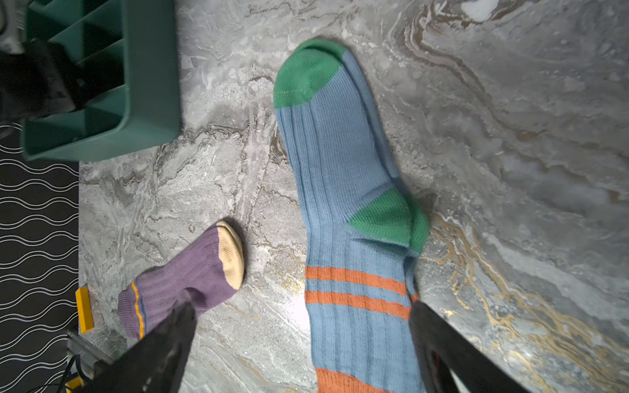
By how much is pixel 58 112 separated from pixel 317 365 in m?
0.375

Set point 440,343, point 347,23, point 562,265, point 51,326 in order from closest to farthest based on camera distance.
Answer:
point 440,343, point 562,265, point 347,23, point 51,326

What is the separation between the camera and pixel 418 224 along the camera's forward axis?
155mm

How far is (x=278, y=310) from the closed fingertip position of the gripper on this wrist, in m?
0.160

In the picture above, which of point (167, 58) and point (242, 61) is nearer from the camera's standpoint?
point (242, 61)

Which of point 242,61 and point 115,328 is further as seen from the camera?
point 115,328

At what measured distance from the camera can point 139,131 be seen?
28.0 cm

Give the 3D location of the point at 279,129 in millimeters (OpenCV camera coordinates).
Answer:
(-25, -60, 229)

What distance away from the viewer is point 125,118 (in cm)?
25.3

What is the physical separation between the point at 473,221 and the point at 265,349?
23.4 cm

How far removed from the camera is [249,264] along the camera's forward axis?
0.849ft

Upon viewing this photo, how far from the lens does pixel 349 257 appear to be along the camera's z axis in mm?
192

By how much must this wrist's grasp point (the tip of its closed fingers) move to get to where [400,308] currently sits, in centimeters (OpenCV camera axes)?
(7.5, 3.3, 7.2)

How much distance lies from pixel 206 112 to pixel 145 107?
6.9 cm

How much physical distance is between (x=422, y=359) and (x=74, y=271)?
82.2 cm

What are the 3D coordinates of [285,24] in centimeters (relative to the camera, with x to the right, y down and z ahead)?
(-1.9, -17.0, 24.0)

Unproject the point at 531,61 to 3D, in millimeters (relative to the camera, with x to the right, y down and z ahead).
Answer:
(145, -78, 140)

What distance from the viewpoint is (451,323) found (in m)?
0.159

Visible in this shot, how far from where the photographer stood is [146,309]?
1.176ft

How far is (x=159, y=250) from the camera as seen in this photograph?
14.14 inches

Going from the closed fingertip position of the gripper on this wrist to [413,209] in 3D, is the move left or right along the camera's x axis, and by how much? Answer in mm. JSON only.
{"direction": "right", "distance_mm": 80}

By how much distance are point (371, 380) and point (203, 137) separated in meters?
0.317

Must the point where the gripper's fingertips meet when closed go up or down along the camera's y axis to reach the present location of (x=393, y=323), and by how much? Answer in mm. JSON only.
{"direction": "down", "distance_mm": 46}

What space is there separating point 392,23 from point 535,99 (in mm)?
115

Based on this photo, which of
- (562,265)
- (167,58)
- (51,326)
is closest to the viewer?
(562,265)

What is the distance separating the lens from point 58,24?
0.377 m

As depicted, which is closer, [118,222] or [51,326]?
[118,222]
